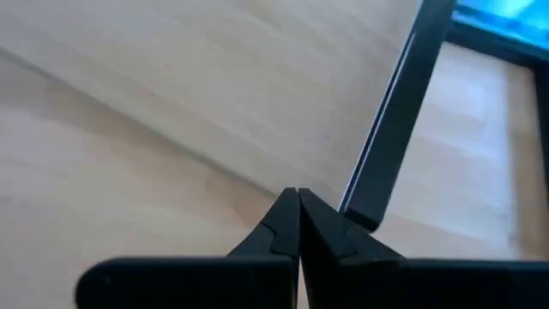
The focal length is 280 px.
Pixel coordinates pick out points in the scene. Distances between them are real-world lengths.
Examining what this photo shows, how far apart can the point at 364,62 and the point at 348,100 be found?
0.060 meters

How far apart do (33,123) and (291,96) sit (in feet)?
0.795

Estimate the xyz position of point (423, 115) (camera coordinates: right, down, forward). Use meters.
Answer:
(0.173, -0.042, 0.319)

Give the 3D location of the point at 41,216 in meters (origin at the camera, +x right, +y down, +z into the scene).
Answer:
(-0.189, 0.053, 0.226)

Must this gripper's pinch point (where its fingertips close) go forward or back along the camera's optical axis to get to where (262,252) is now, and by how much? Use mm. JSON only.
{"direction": "back", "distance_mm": 49}

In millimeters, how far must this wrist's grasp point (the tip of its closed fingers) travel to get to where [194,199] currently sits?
164

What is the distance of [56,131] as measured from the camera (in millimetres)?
249

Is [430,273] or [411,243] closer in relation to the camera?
[430,273]

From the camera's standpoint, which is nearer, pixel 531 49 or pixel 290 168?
pixel 290 168

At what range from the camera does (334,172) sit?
0.279 meters

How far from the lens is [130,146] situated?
0.255 meters

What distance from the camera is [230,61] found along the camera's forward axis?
30.2 centimetres

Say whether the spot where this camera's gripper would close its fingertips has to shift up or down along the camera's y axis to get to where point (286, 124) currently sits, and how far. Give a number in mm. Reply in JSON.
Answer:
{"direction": "up", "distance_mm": 47}

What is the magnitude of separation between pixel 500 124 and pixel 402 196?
169 mm

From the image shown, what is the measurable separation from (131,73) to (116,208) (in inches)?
5.28

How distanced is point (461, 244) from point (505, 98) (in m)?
0.203

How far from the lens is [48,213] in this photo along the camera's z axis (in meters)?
0.227

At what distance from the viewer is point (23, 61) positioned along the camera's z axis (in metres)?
0.266

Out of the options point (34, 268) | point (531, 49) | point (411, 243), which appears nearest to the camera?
point (34, 268)

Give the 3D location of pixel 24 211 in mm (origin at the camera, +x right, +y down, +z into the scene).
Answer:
(-202, 48, 225)

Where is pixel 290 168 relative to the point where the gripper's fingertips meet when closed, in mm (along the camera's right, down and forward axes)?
(6, -2, 164)

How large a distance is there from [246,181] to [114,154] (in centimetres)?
12.2

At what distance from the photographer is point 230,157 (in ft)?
0.876

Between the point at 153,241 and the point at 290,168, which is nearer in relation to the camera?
the point at 153,241

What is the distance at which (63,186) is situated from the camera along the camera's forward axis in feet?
0.773

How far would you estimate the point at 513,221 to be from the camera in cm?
29.2

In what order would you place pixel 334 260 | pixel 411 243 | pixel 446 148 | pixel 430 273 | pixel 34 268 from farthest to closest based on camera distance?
pixel 446 148
pixel 411 243
pixel 34 268
pixel 334 260
pixel 430 273
